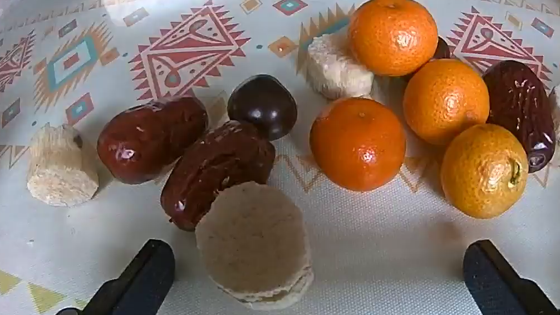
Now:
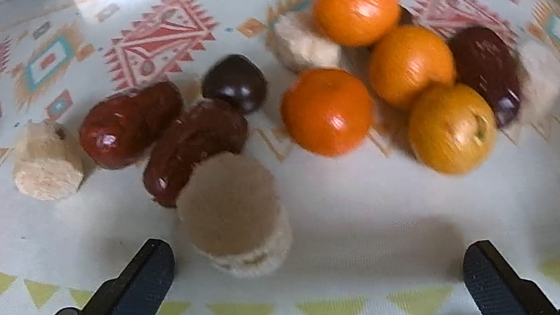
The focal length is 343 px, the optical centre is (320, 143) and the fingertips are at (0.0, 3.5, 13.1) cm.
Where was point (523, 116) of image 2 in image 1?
[554, 158]
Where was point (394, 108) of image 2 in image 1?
[426, 143]
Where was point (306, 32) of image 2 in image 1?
[340, 56]
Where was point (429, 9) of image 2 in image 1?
[464, 39]
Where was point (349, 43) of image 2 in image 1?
[384, 72]
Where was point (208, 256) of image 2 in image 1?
[225, 289]
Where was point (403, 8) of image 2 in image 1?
[440, 38]
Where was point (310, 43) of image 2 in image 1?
[343, 69]
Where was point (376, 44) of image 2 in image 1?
[411, 76]
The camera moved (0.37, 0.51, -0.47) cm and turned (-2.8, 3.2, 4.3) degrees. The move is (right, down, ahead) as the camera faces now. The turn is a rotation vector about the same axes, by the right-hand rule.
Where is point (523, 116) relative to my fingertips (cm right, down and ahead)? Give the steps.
Match in image 1: (554, 158)
Lens distortion: too large to triangulate
Depth ≈ 14.2 cm
Right of the camera ≈ 9.7 cm
Down from the camera ≈ -1.3 cm
From the fingertips = (right, down, depth) − fingertips = (9.7, -1.3, 14.2) − (0.0, 3.5, 13.1) = (9.7, -4.8, 1.1) cm
Is that point where the fingertips would close? no
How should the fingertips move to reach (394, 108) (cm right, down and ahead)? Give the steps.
Match in image 1: (426, 143)
Lens distortion: too large to triangulate
Depth ≈ 15.0 cm
Right of the camera = (x − centre x) × depth ÷ focal length = (394 − 320) × 15.0 ÷ 343 = 3.2 cm
Down from the camera = (y − centre y) × depth ÷ focal length = (108 − 143) × 15.0 ÷ 343 = -1.5 cm
From the fingertips = (right, down, depth) − fingertips = (3.2, -1.5, 15.0) − (0.0, 3.5, 13.1) = (3.2, -5.0, 1.9) cm
Is that point where the fingertips would close? no
